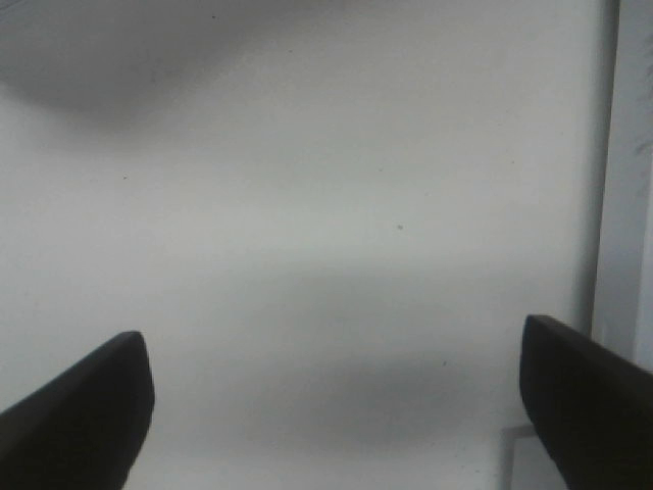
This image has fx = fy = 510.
Report the depth value at the surface at (423,103). 0.239m
Report the depth value at the surface at (243,362). 0.232m
Report the depth value at the surface at (389,126). 0.238m
Report the depth value at the surface at (210,395). 0.231m
Report the depth value at the surface at (144,222). 0.225m
Report the depth value at the surface at (347,157). 0.236m
Tell me how far into the scene the surface at (579,469) sits, measured from the camera. 0.098m
